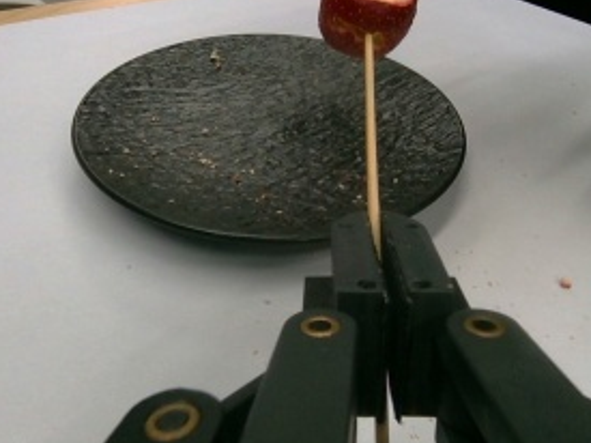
Estimate the distance from the camera to the plate at pixel [194, 140]. (in cm) Answer: 25.4 centimeters
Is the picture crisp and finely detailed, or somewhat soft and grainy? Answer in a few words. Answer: Somewhat soft and grainy
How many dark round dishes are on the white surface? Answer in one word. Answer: One
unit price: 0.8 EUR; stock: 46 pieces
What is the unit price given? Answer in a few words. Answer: 0.8 EUR
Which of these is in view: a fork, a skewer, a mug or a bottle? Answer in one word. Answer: Skewer
